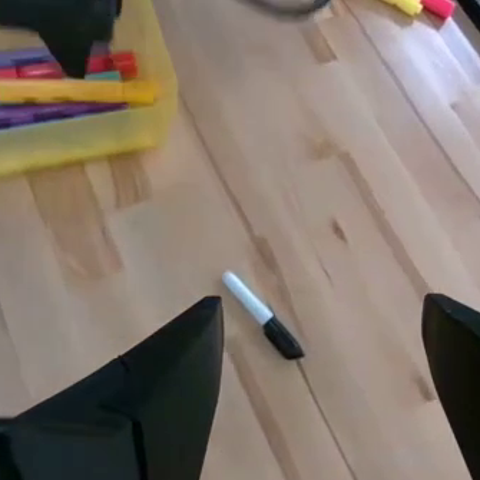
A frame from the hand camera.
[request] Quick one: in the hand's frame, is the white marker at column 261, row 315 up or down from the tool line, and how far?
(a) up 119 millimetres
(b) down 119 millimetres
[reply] (b) down 119 millimetres
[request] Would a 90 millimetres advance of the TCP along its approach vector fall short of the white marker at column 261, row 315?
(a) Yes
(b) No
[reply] (a) Yes
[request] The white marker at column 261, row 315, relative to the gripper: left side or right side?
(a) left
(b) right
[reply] (a) left
